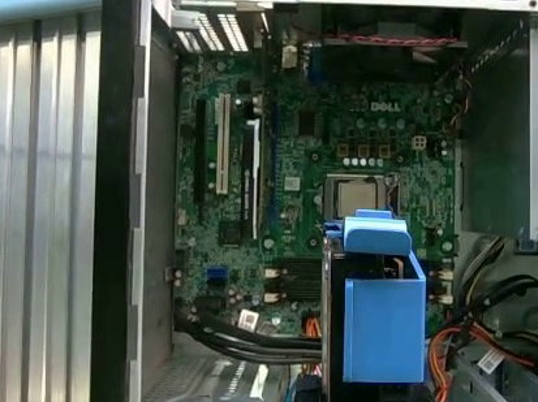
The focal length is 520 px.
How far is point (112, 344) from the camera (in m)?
0.289
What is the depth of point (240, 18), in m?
0.365
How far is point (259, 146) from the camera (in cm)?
38.0
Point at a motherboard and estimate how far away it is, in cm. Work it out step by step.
Location: (287, 147)
Endpoints: (177, 187), (453, 195)
Span in the image = sqrt((453 - 177)^2 + (195 - 187)^2) = 276 px
Physical span: about 24.2 cm
Distance = focal length * physical span / span in the image = 520 * 24.2 / 276 = 45.6 cm
